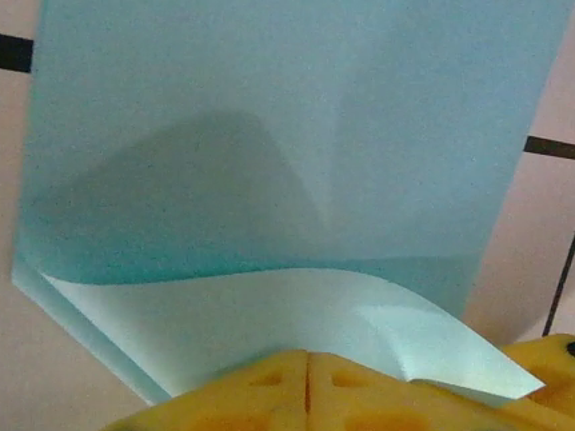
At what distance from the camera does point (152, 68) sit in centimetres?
7.2

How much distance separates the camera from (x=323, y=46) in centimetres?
8.5

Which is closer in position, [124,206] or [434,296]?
[124,206]

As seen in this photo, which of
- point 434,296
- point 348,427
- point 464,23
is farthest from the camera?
point 434,296

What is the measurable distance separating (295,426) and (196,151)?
4.1 cm

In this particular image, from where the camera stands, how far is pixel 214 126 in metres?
0.079

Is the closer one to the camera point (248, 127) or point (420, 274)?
point (248, 127)

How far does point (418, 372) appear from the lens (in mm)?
114

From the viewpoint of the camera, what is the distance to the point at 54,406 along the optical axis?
0.081 metres

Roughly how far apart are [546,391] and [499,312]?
26mm

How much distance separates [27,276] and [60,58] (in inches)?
1.16

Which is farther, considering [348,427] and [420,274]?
[420,274]

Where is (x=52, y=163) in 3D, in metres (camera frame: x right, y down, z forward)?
(-0.031, -0.007, 0.069)

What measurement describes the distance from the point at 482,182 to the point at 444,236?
0.015m

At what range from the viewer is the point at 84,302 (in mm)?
78

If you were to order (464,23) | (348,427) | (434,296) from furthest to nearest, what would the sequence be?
(434,296) > (464,23) > (348,427)

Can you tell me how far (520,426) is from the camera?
4.18 inches

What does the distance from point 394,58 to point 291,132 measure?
2.5 cm

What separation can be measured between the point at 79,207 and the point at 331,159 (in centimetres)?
4.3

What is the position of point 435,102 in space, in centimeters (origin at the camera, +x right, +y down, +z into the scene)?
(2.9, -2.3, 10.3)

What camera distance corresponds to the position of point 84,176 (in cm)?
7.2

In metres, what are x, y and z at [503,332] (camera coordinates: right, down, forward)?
(0.060, 0.032, 0.147)

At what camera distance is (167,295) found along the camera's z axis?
8.3 cm
